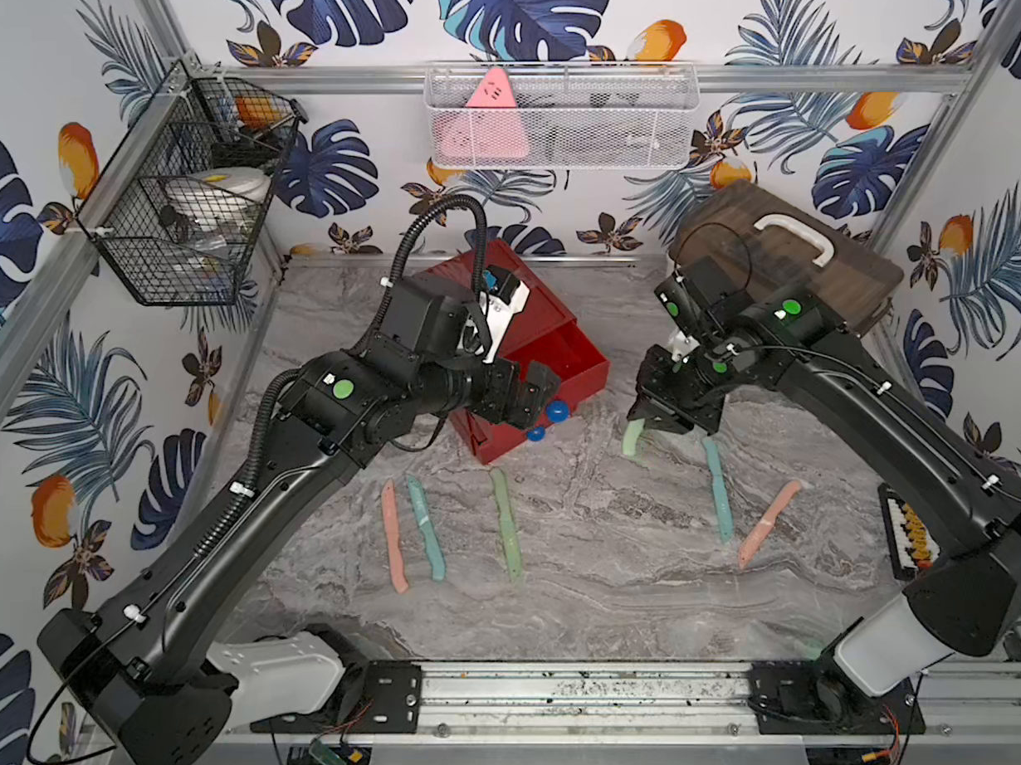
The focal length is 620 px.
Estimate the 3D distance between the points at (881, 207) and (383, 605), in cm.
110.1
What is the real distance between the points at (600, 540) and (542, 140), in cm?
61.6
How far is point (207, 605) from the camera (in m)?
0.409
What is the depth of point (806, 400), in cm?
51.4
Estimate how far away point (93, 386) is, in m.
0.772
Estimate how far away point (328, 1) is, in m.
0.875
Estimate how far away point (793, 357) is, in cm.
49.8
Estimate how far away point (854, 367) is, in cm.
49.4
